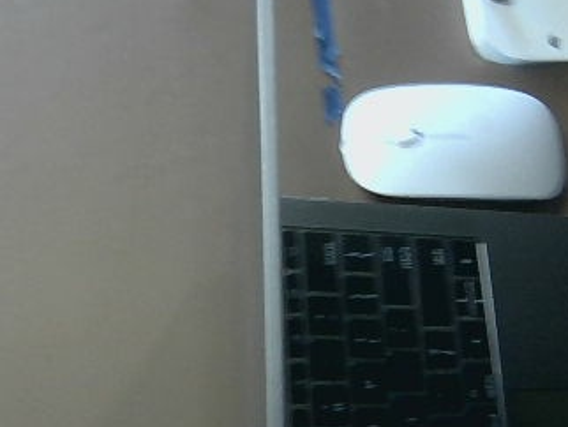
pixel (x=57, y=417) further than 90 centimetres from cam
No.

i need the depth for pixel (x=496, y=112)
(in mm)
426 millimetres.

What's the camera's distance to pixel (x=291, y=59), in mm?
430 millimetres.

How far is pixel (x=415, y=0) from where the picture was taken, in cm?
45.4 centimetres.

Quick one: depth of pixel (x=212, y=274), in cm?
39.1 centimetres.

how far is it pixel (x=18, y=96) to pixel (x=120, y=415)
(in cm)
16.3 centimetres.

